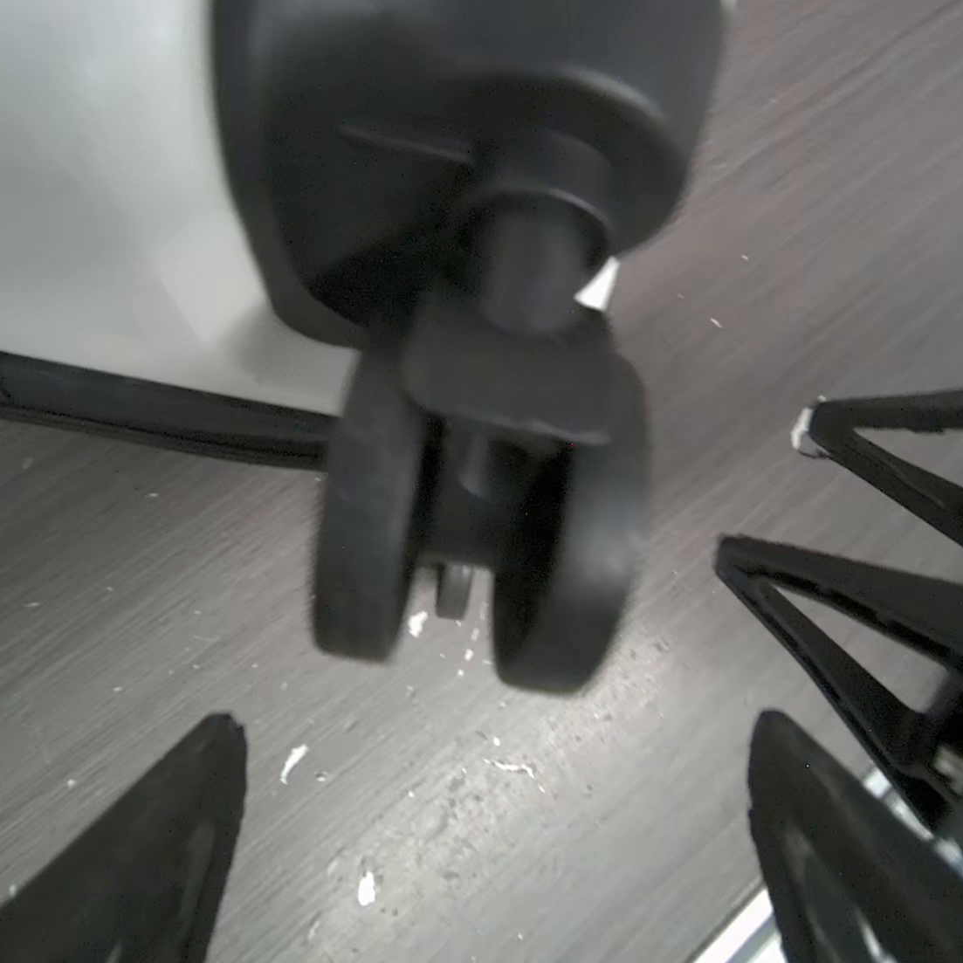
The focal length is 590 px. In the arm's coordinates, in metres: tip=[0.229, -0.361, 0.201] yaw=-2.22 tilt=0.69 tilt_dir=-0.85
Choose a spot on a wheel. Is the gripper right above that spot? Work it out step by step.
Wheel: at (564, 582)
Where the gripper would land: (411, 624)
Error right in the image: about 0.006 m
Error up in the image: about 0.026 m
Image right, in the arm's axes = (cos(yaw), sin(yaw)) = (cos(-2.22), sin(-2.22)) = (-0.605, -0.797)
Image up, in the arm's axes = (-sin(yaw), cos(yaw)) = (0.797, -0.605)
Move = error right * image right + error up * image up = 0.006 * (-0.605, -0.797) + 0.026 * (0.797, -0.605) = (0.017, -0.021) m
Goal = tip + move = (0.229, -0.361) + (0.017, -0.021) = (0.246, -0.382) m
Length of the move = sqrt(0.017^2 + (-0.021)^2) = 0.027 m
Lined up (within 0.02 m)? 0.027 >= 0.02, so no
